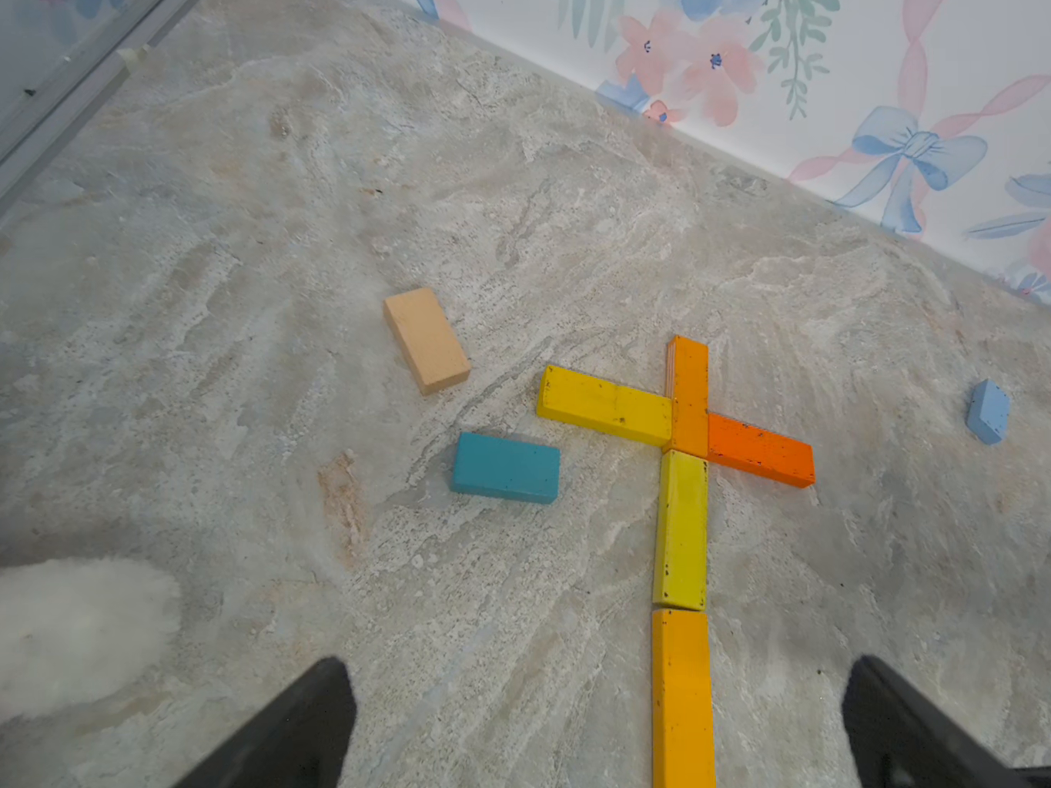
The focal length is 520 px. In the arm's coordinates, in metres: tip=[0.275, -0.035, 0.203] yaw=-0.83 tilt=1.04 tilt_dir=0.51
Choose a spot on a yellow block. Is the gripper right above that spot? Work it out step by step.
Yellow block: at (682, 630)
Where the gripper would land: (457, 693)
Gap right in the image ≈ 0.117 m
Gap up in the image ≈ 0.029 m
Image right, in the arm's axes = (cos(yaw), sin(yaw)) = (cos(-0.83), sin(-0.83)) = (0.675, -0.738)
Image up, in the arm's axes = (-sin(yaw), cos(yaw)) = (0.738, 0.675)
Move = gap right * image right + gap up * image up = 0.117 * (0.675, -0.738) + 0.029 * (0.738, 0.675) = (0.100, -0.067) m
Target = tip + move = (0.275, -0.035) + (0.100, -0.067) = (0.375, -0.102) m
Distance to move = sqrt(0.100^2 + (-0.067)^2) = 0.120 m
Lined up (within 0.02 m)? 0.120 >= 0.02, so no
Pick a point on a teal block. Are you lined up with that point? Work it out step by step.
Teal block: at (513, 469)
Where the gripper would land: (457, 693)
Gap right in the image ≈ 0.014 m
Gap up in the image ≈ 0.103 m
Image right, in the arm's axes = (cos(yaw), sin(yaw)) = (cos(-0.83), sin(-0.83)) = (0.675, -0.738)
Image up, in the arm's axes = (-sin(yaw), cos(yaw)) = (0.738, 0.675)
Move = gap right * image right + gap up * image up = 0.014 * (0.675, -0.738) + 0.103 * (0.738, 0.675) = (0.085, 0.059) m
Target = tip + move = (0.275, -0.035) + (0.085, 0.059) = (0.360, 0.024) m
Distance to move = sqrt(0.085^2 + 0.059^2) = 0.103 m
Lined up (within 0.02 m)? 0.103 >= 0.02, so no
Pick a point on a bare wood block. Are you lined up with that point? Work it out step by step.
Bare wood block: at (436, 357)
Where the gripper would land: (457, 693)
Gap right in the image ≈ -0.037 m
Gap up in the image ≈ 0.160 m
Image right, in the arm's axes = (cos(yaw), sin(yaw)) = (cos(-0.83), sin(-0.83)) = (0.675, -0.738)
Image up, in the arm's axes = (-sin(yaw), cos(yaw)) = (0.738, 0.675)
Move = gap right * image right + gap up * image up = -0.037 * (0.675, -0.738) + 0.160 * (0.738, 0.675) = (0.093, 0.135) m
Target = tip + move = (0.275, -0.035) + (0.093, 0.135) = (0.368, 0.100) m
Distance to move = sqrt(0.093^2 + 0.135^2) = 0.164 m
Lined up (within 0.02 m)? 0.164 >= 0.02, so no
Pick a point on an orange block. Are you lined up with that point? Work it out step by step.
Orange block: at (754, 450)
Where the gripper would land: (457, 693)
Gap right in the image ≈ 0.182 m
Gap up in the image ≈ 0.140 m
Image right, in the arm's axes = (cos(yaw), sin(yaw)) = (cos(-0.83), sin(-0.83)) = (0.675, -0.738)
Image up, in the arm's axes = (-sin(yaw), cos(yaw)) = (0.738, 0.675)
Move = gap right * image right + gap up * image up = 0.182 * (0.675, -0.738) + 0.140 * (0.738, 0.675) = (0.226, -0.040) m
Target = tip + move = (0.275, -0.035) + (0.226, -0.040) = (0.501, -0.075) m
Distance to move = sqrt(0.226^2 + (-0.040)^2) = 0.230 m
Lined up (within 0.02 m)? 0.230 >= 0.02, so no
